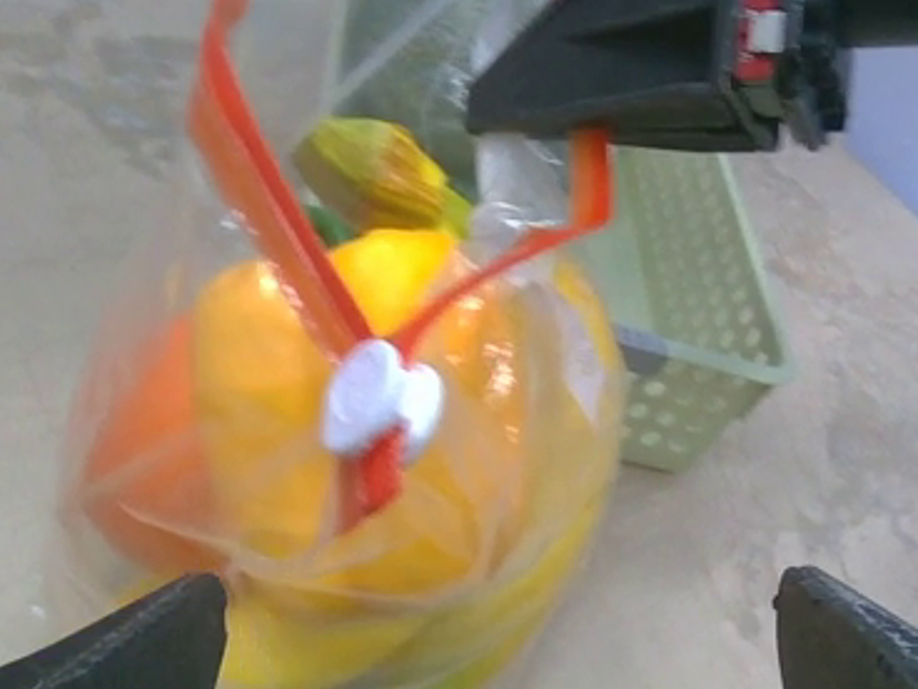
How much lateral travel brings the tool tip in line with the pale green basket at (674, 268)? Right: 7.5 centimetres.
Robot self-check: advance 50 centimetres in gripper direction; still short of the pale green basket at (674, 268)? No.
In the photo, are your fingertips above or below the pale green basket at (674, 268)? Below.
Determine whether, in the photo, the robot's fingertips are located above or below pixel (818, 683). Above.
